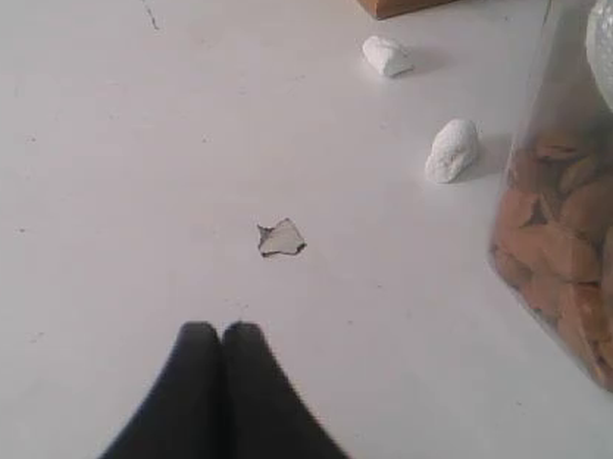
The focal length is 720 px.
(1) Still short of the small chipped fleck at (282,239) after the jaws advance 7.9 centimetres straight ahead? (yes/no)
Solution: Yes
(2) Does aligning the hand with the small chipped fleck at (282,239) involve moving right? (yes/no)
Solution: Yes
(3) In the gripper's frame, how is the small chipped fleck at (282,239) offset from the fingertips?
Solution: 3.0 centimetres right; 6.3 centimetres down; 18.9 centimetres forward
